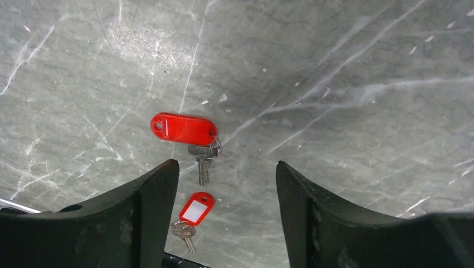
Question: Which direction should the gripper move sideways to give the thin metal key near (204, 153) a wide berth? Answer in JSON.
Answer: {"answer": "right"}

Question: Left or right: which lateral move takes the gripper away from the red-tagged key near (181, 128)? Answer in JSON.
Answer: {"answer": "right"}

